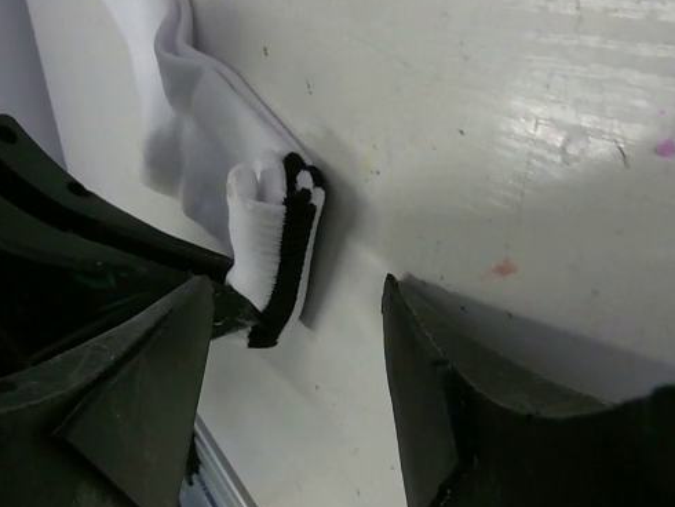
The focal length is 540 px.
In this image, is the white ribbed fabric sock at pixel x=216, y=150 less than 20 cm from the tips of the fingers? yes
